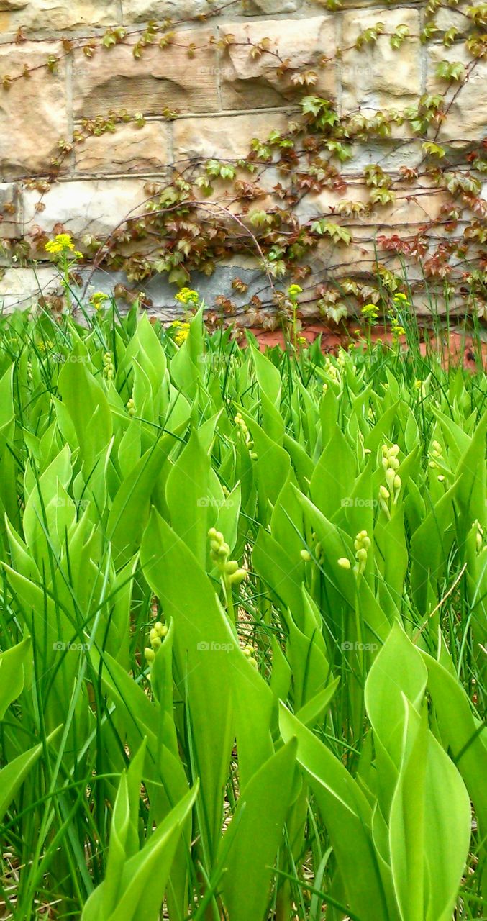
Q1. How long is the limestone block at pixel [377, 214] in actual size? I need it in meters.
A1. Looks like 0.32 m.

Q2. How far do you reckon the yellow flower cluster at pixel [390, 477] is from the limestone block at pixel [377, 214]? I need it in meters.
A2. My estimate is 1.72 m.

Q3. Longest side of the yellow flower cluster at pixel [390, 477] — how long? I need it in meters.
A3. close to 0.06 m

